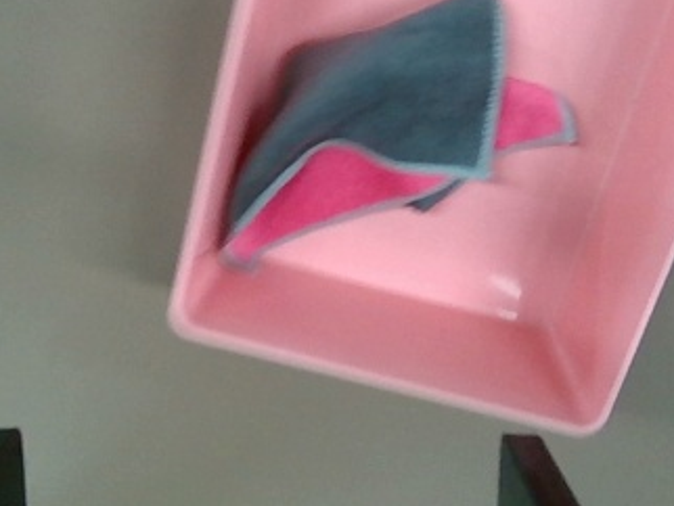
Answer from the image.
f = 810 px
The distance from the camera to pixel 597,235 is 0.50 metres.
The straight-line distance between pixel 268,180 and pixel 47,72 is 0.16 metres.
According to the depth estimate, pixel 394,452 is 0.58 metres from the camera.
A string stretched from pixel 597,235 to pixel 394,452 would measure 0.21 metres.
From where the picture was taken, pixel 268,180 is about 0.48 metres away.
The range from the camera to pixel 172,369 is 0.57 metres.
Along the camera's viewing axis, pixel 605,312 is 0.47 metres out.
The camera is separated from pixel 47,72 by 0.49 metres.
